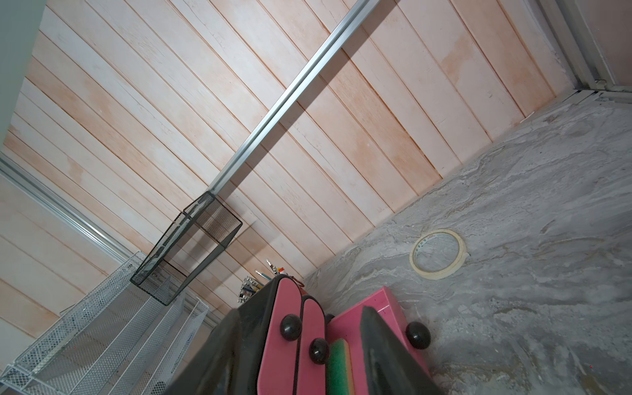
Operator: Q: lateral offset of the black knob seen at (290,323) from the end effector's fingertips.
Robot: 1.9cm left.
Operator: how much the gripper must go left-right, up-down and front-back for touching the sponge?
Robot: 5.6cm right, then 29.5cm down, then 14.0cm forward.
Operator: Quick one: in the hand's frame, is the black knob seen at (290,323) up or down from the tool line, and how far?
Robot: 19.2cm down.
